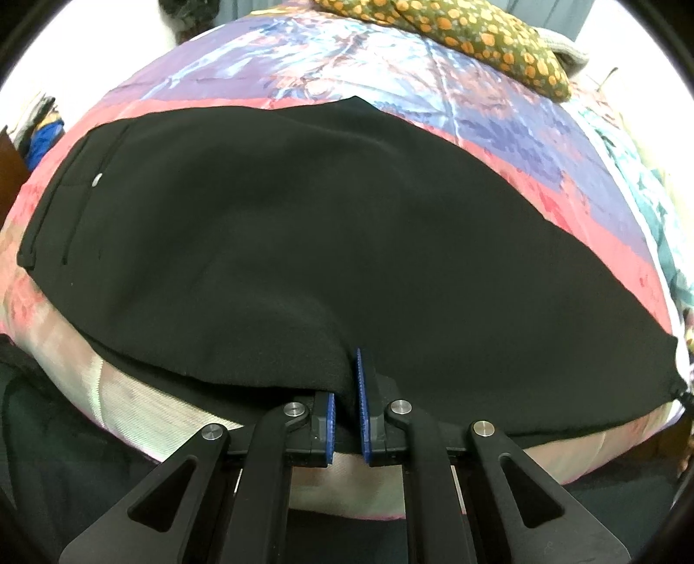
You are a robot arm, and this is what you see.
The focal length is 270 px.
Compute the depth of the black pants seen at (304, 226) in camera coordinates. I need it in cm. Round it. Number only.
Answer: 15
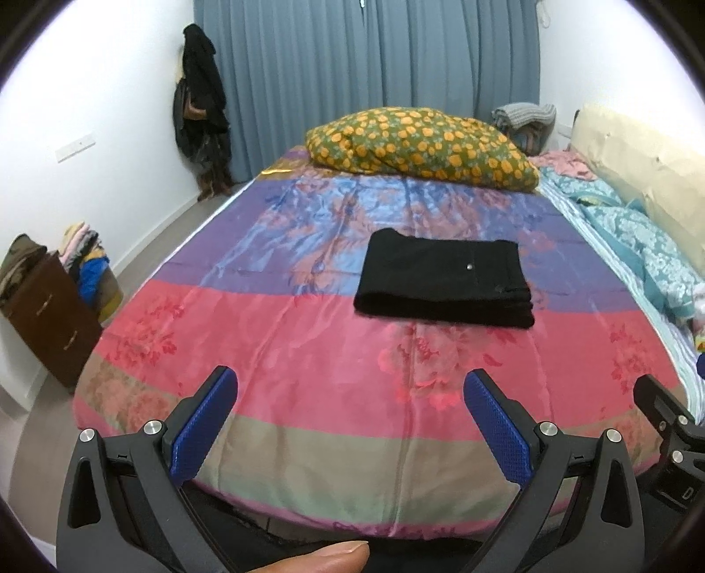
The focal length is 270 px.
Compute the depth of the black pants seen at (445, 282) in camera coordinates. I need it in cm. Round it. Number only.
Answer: 43
